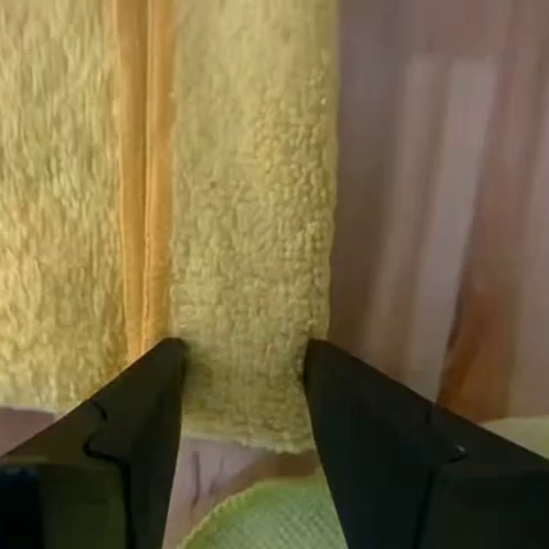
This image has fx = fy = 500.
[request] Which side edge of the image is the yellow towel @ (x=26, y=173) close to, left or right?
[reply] Left
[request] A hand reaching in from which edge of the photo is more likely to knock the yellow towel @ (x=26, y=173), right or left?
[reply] Left
